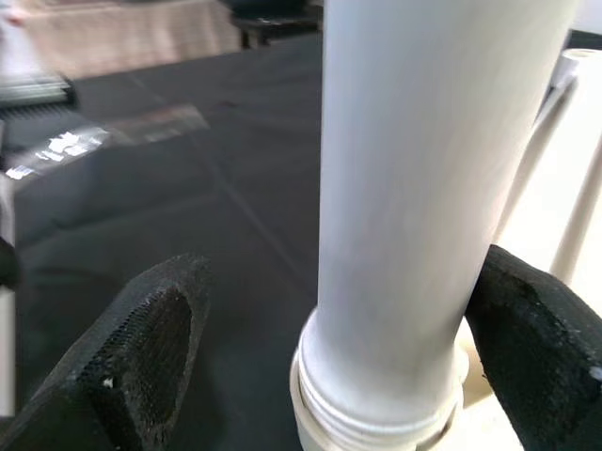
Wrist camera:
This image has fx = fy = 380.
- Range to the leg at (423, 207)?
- Approx. 6.3 centimeters.
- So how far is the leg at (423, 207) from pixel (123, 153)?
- Approx. 35.7 centimeters.
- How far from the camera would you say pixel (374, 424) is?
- Approx. 9.0 centimeters.
